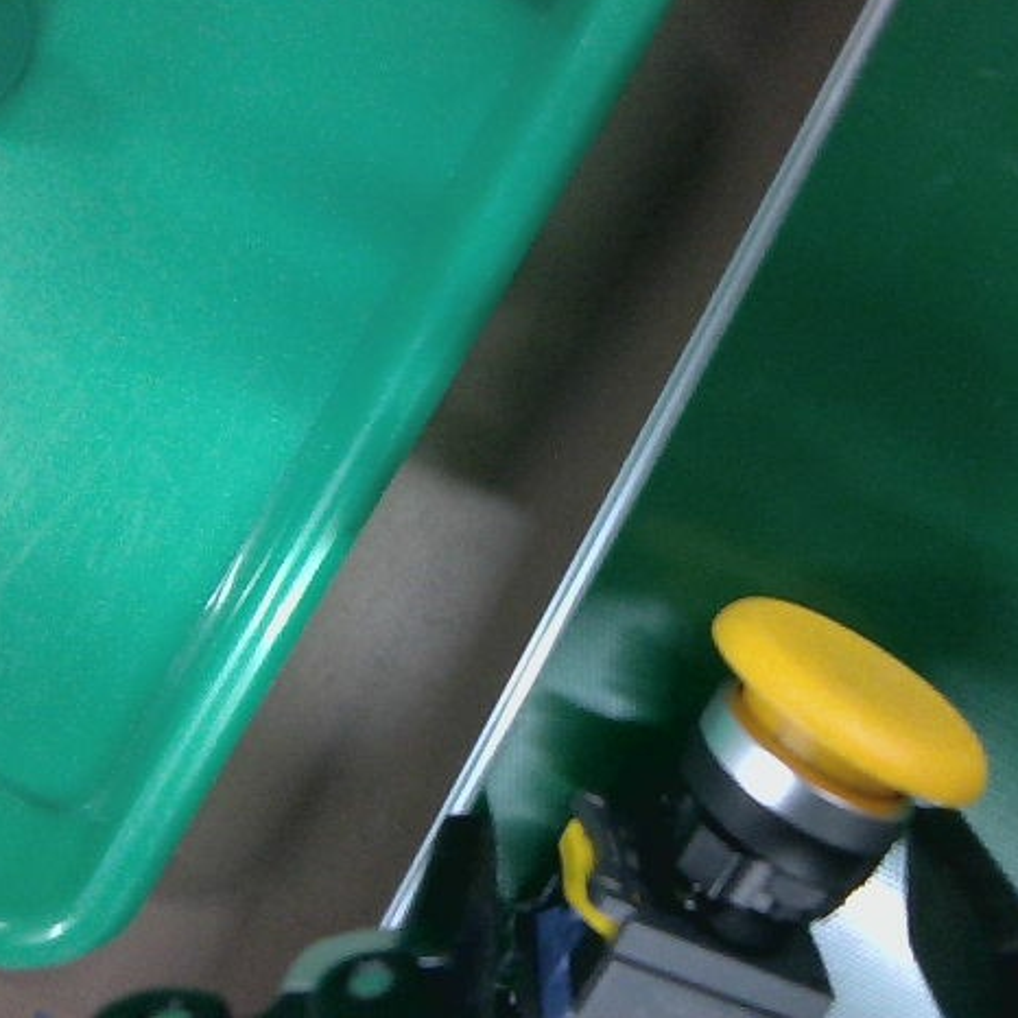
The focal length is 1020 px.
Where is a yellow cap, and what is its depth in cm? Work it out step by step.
Position in the image: (848, 713)
Opposite edges: (719, 617), (966, 804)
Apparent span = √((966 − 719)² + (804 − 617)²) = 310 px
Physical span ≈ 4.0 cm
Depth = focal length × physical span ÷ apparent span = 1020 × 4.0 ÷ 310 = 13.2 cm
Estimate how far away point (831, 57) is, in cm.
19.7
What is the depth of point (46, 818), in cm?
21.7
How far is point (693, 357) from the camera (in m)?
0.141
